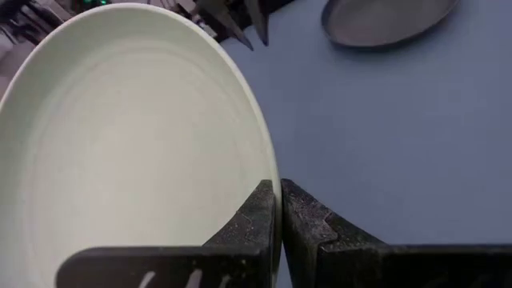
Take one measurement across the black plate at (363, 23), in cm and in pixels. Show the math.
Real size ≈ 16.0 cm
Opposite edges: (322, 24), (435, 24)
Size in pixels = 435 − 322 = 113 px
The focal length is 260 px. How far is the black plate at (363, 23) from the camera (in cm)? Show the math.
Depth = focal length × real size / size in pixels = 260 × 16.0 / 113 = 36.8 cm
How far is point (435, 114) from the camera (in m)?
0.289
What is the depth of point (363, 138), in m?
0.316
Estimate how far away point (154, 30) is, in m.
0.131
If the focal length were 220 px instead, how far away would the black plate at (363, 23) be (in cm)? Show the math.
Depth = focal length × real size / size in pixels = 220 × 16.0 / 113 = 31.2 cm
